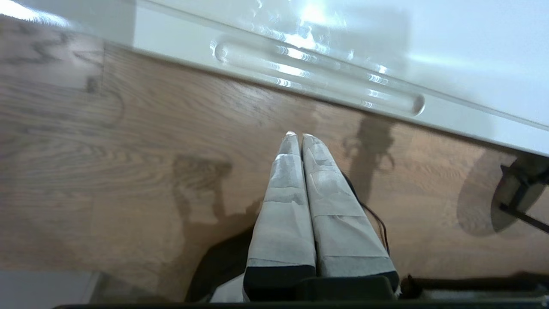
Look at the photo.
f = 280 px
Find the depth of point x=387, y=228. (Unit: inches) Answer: Point x=387, y=228 appears at a camera distance of 41.5 in.
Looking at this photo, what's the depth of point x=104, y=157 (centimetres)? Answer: The estimated depth of point x=104, y=157 from the camera is 70.5 cm.
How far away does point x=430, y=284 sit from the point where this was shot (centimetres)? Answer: Seen from the camera, point x=430, y=284 lies at a depth of 122.8 cm.
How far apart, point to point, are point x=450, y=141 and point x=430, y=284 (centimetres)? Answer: From point x=450, y=141 to point x=430, y=284 it is 66.6 cm.
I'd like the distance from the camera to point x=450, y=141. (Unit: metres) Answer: Relative to the camera, point x=450, y=141 sits at a depth of 0.988 m.
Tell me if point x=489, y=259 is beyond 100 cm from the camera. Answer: yes
